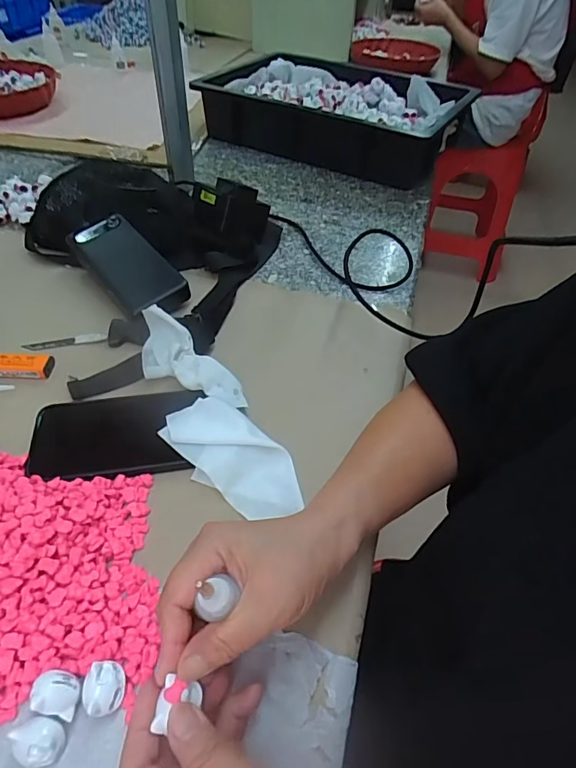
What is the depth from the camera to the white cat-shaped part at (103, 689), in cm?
25.7
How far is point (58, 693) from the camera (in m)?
0.244
